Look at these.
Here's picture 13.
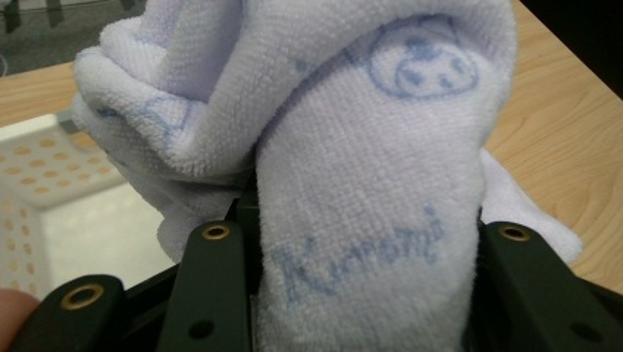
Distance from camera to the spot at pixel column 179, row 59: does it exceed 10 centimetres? nope
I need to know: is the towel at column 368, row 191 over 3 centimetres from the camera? yep
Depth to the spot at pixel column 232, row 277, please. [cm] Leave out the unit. 6.2
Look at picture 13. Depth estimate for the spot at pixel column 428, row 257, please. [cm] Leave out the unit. 6.1
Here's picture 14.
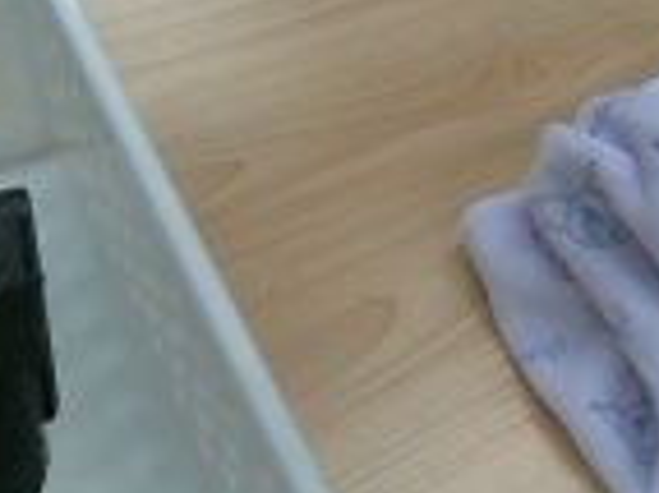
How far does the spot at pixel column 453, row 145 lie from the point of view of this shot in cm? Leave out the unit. 31.8
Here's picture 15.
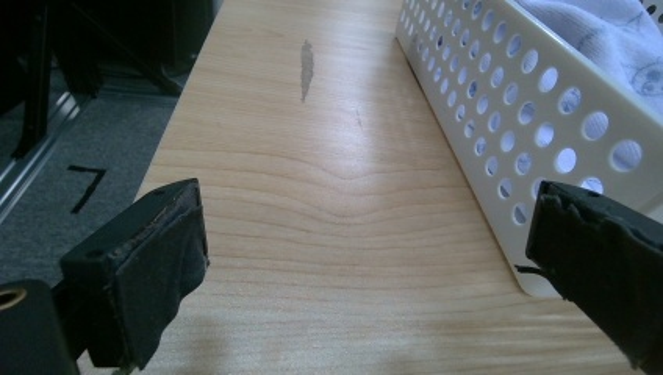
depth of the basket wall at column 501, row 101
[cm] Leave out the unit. 15.6
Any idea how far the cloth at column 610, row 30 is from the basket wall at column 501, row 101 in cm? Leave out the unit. 8.1
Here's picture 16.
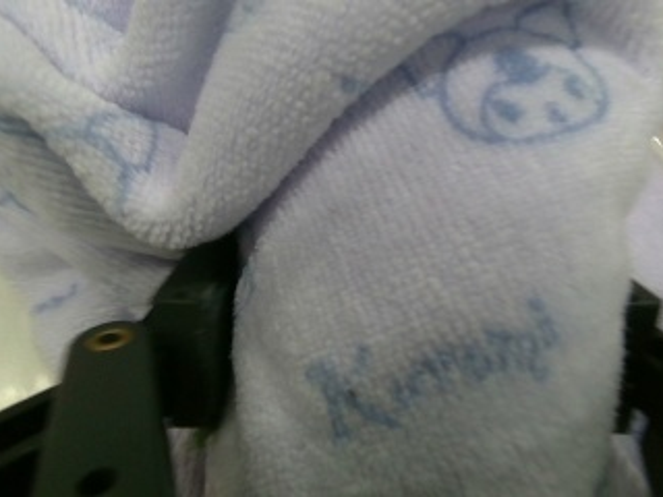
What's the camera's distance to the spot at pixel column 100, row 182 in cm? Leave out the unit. 7.7
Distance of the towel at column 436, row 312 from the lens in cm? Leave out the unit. 6.1
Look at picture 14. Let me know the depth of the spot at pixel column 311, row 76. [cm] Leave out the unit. 33.0
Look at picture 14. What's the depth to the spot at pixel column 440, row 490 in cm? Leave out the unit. 25.4
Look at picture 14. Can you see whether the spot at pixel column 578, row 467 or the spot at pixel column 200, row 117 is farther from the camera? spot at pixel column 200, row 117
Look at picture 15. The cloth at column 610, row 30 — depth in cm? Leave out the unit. 17.5
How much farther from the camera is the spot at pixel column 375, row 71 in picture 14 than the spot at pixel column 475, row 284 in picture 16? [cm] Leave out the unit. 27.2
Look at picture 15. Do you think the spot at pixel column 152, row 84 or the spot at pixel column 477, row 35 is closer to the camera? spot at pixel column 477, row 35
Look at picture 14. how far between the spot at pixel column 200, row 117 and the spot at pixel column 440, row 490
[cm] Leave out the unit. 13.8
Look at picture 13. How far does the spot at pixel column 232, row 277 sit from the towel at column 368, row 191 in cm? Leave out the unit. 3.1
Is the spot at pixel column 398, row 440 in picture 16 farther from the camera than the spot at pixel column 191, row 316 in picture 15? nope
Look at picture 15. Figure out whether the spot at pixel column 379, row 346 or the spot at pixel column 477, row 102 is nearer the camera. spot at pixel column 379, row 346
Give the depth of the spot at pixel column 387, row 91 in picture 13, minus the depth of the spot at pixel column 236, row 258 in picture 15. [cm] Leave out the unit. -6.4
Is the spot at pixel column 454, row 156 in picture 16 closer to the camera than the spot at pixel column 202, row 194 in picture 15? yep
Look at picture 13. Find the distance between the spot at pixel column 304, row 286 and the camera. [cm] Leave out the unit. 6.6
